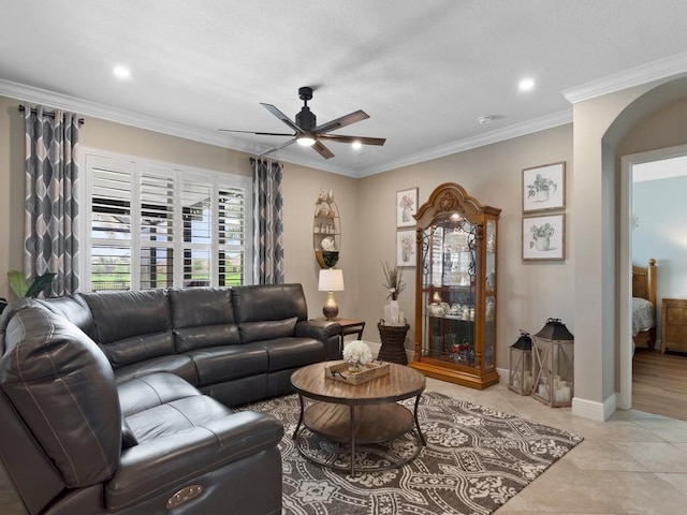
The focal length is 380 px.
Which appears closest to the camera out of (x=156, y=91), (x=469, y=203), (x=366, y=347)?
(x=366, y=347)

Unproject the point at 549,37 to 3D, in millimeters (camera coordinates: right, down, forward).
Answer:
(1398, -1500, 2607)

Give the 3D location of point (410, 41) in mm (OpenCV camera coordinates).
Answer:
(470, -1516, 2688)

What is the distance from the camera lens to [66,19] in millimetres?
2469

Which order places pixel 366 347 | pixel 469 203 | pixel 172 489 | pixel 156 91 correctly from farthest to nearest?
pixel 469 203, pixel 156 91, pixel 366 347, pixel 172 489

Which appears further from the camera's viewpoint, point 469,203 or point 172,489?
point 469,203

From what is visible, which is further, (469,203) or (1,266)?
(469,203)

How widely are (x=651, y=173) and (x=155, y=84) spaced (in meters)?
7.10

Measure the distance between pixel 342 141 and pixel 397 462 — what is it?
8.20 ft

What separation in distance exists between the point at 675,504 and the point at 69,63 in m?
5.03

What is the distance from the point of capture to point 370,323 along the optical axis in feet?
19.7

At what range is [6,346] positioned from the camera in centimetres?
142

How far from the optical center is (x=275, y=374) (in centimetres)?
374

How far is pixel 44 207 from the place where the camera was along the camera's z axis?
11.4 feet

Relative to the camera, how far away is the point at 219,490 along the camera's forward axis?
5.00 ft

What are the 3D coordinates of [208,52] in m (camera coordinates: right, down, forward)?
(-0.99, -1.51, 2.82)

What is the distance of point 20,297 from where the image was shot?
323 centimetres

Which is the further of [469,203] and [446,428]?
[469,203]

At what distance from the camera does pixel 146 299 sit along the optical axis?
11.9ft

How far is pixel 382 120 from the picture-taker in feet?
13.7

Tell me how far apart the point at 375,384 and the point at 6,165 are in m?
3.70

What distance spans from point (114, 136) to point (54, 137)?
0.56 meters

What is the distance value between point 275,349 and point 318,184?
2.83m
